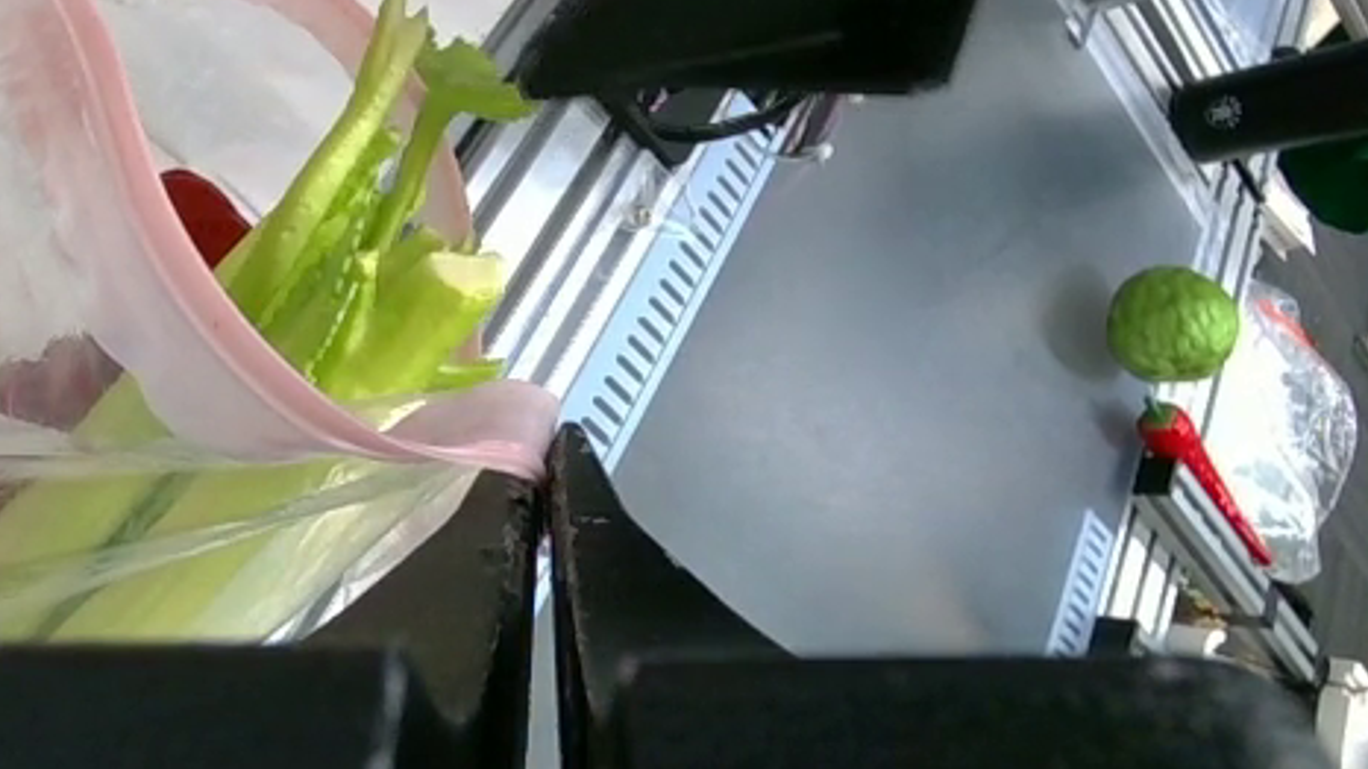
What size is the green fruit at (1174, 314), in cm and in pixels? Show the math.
Real span: about 7.5 cm
Endpoints: (1174, 265), (1174, 383)
Apparent span = 383 - 265 = 118 px
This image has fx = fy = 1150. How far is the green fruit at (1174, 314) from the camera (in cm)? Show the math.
Distance from the camera = focal length * real span / apparent span = 1150 * 7.5 / 118 = 73.1 cm
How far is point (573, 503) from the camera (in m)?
0.114
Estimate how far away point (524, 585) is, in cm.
9.3
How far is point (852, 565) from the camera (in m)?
0.580
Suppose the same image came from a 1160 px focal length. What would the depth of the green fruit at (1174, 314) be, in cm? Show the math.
Distance from the camera = focal length * real span / apparent span = 1160 * 7.5 / 118 = 73.7 cm
